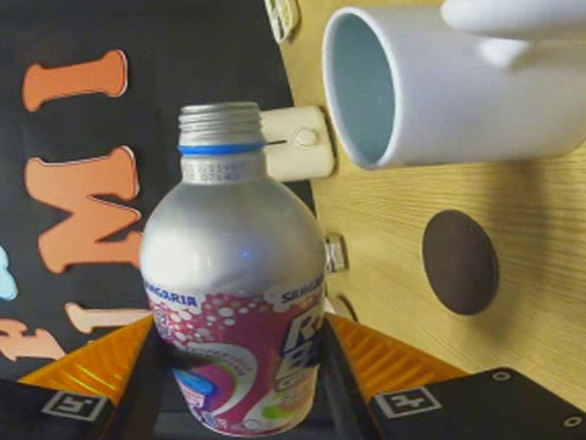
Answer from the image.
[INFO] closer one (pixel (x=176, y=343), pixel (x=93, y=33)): pixel (x=176, y=343)
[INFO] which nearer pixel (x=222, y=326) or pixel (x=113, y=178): pixel (x=222, y=326)
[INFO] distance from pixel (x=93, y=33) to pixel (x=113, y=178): 351 mm
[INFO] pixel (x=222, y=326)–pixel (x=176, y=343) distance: 21 mm
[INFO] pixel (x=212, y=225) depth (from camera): 102 mm
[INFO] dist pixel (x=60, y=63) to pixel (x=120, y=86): 150 mm
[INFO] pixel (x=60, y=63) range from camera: 600 mm
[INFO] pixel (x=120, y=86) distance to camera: 641 mm
